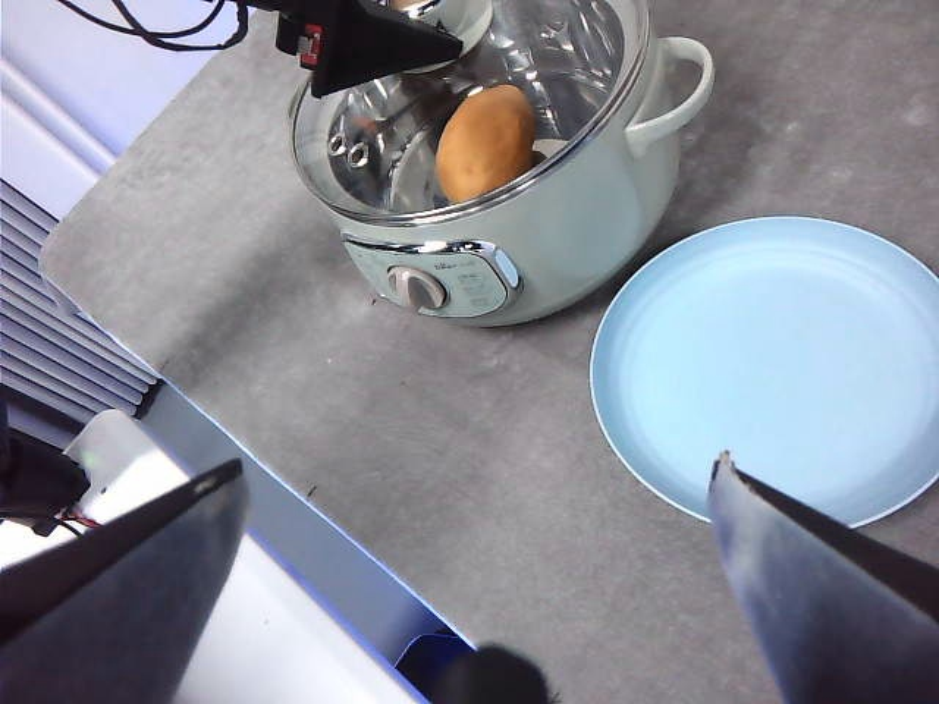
- If the photo were rotated 90 degrees clockwise, which would be further right: the knob or the potato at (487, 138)? Return JSON.
- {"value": "the potato"}
- Turn this picture through a half turn: is the plate at (773, 341) then on the right or left of it? Return JSON.
- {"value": "left"}
- After mirroring the image left-to-right, on which side of the gripper, left or right, would the lid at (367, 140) sit? Return JSON.
- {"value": "right"}
- Does a band rising from the image's bottom edge touch the knob before it touches the potato? Return JSON.
- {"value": "yes"}
